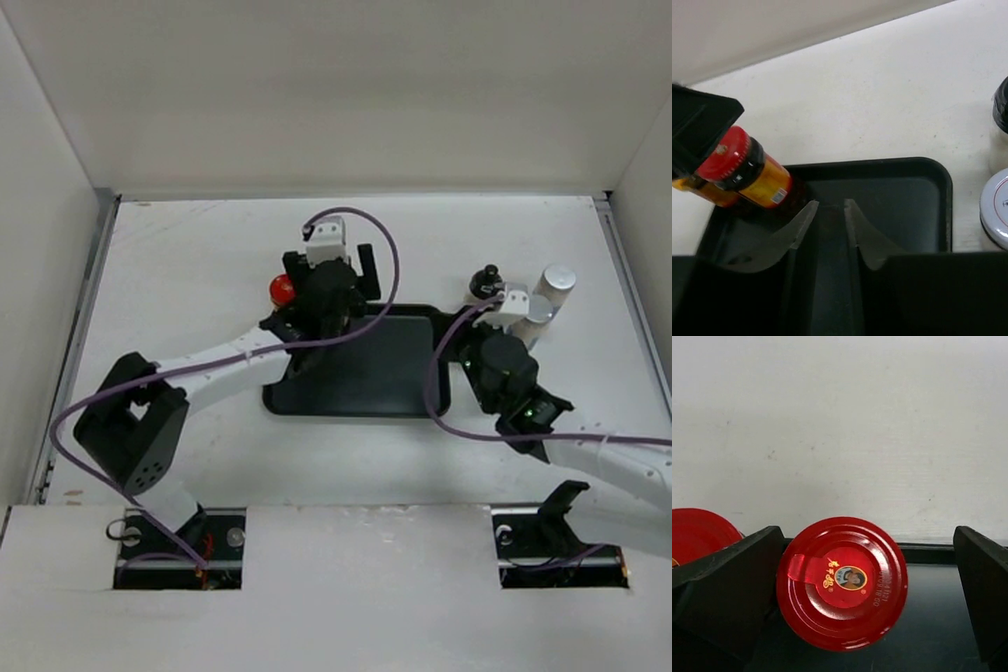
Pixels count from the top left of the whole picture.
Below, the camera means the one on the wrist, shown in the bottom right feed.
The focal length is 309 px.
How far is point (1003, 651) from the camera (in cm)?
9.4
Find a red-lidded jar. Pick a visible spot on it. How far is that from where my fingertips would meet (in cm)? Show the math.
Where the fingertips would meet: pixel (866, 533), depth: about 14.9 cm
Red-lidded jar: pixel (841, 582), depth: about 15.3 cm
Ahead = object depth - fingertip depth = 15.3 - 14.9 = 0.4 cm
Right of the fingertips: about -1.3 cm
Down from the fingertips: about 2.5 cm
Distance = sqrt(ahead^2 + right^2 + down^2) = sqrt(0.4^2 + (-1.3)^2 + 2.5^2) = 2.8 cm
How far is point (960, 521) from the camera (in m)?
0.322
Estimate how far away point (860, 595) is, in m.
0.152
